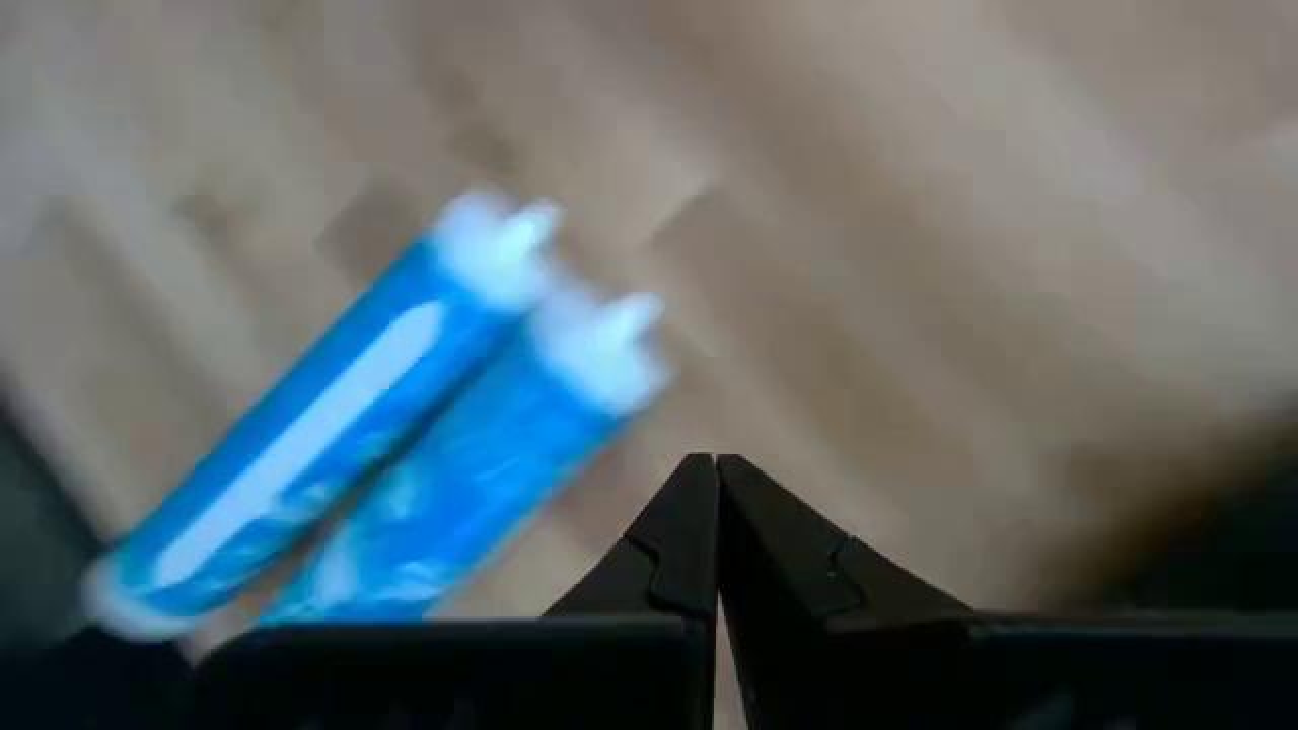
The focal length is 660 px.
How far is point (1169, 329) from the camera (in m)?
0.214
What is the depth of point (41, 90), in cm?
31.1
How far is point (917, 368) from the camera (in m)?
0.232
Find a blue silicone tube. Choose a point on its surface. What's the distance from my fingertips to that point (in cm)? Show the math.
Where the fingertips would meet: at (725, 476), depth ≈ 10.9 cm
Blue silicone tube: at (449, 301), depth ≈ 21.9 cm
Ahead = object depth − fingertip depth = 21.9 − 10.9 = 11.0 cm
Right of the fingertips ≈ -8.1 cm
Down from the fingertips ≈ -3.9 cm
Straight-line distance = √(ahead² + right² + down²) = √(11.0² + (-8.1)² + (-3.9)²) = 14.2 cm
